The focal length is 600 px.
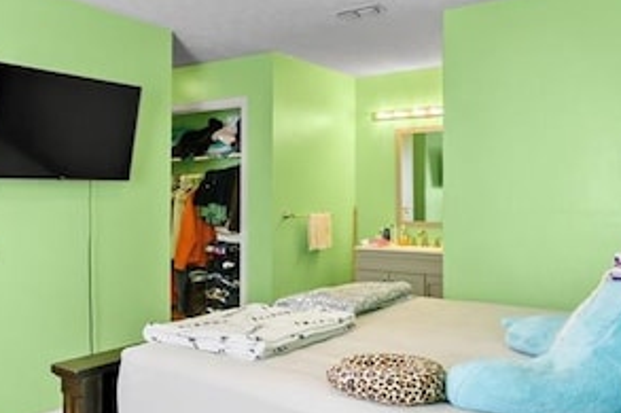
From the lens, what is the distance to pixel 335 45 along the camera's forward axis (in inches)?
173

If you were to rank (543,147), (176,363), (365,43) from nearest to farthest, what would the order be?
(176,363), (543,147), (365,43)

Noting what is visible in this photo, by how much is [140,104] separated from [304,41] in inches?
49.8

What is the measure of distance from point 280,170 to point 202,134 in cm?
110

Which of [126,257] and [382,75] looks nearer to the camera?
[126,257]

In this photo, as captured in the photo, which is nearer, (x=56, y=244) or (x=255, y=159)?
(x=56, y=244)

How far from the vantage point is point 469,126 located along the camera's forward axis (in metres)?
3.74

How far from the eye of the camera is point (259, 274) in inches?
182

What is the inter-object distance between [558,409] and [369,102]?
13.8 feet

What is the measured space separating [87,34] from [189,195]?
6.82 ft

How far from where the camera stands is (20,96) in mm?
2766

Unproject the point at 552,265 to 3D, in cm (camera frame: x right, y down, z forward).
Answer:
(126, 32, 352)

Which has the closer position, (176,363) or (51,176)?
(176,363)

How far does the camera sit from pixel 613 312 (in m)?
1.63

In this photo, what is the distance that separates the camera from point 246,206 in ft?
15.4

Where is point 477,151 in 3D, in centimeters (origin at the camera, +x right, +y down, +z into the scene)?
(93, -32, 371)

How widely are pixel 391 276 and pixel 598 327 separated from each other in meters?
3.13

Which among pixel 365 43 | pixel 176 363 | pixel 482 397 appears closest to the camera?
pixel 482 397

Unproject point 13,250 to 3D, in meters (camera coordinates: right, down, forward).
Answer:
(-1.55, 0.23, 2.93)

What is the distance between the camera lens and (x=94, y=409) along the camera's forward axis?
203cm

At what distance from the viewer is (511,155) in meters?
3.63

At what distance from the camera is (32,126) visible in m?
2.86

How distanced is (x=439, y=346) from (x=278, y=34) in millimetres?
2544
